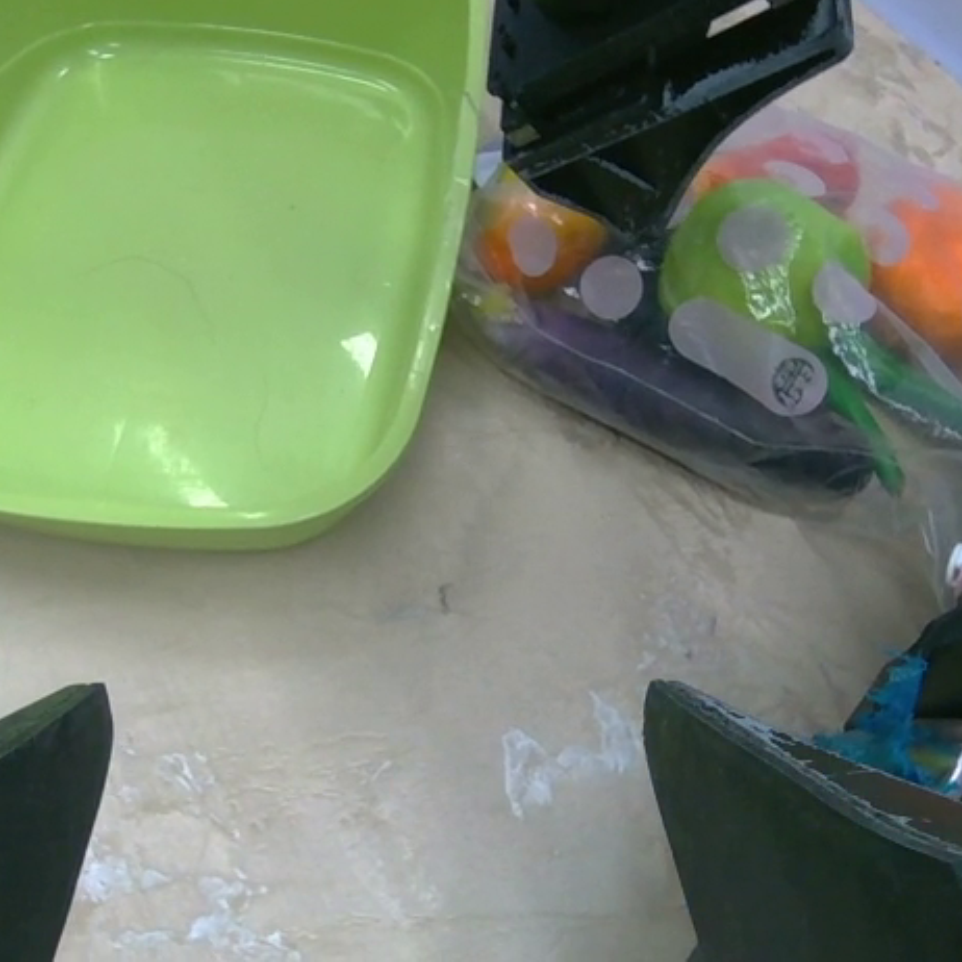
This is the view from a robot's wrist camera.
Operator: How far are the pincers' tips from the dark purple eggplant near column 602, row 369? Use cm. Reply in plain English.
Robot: Straight-line range from the fingertips to the dark purple eggplant near column 602, row 369: 27.0 cm.
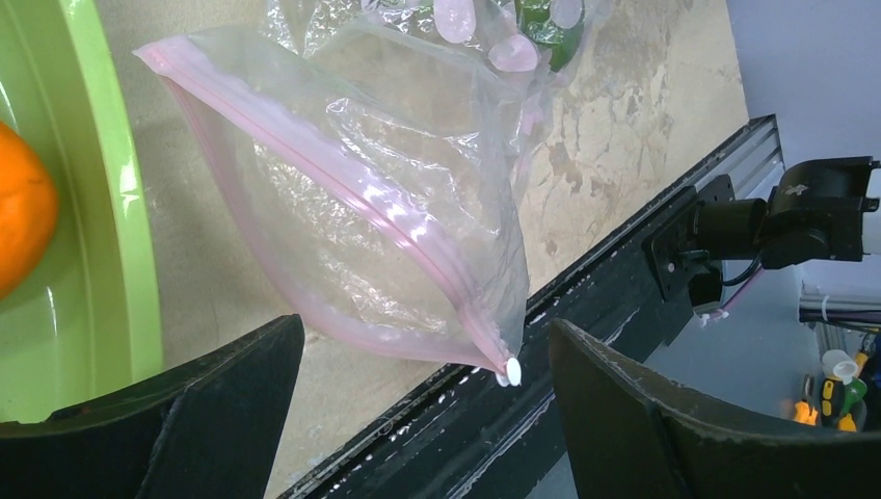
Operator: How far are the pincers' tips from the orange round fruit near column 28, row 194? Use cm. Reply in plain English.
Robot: Straight-line range from the fingertips to the orange round fruit near column 28, row 194: 13.3 cm.
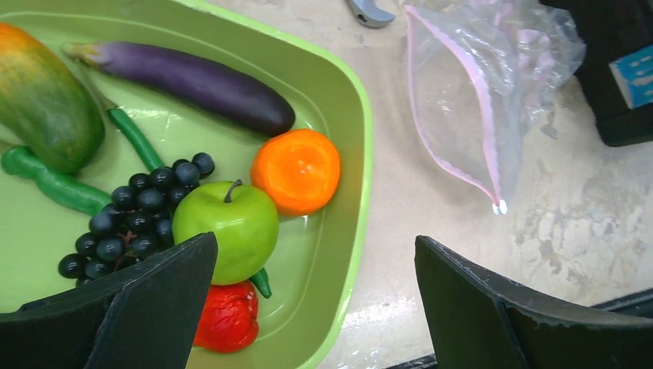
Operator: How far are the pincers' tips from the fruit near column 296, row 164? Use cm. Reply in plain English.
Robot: Straight-line range from the fingertips to the fruit near column 296, row 164: 14.5 cm.
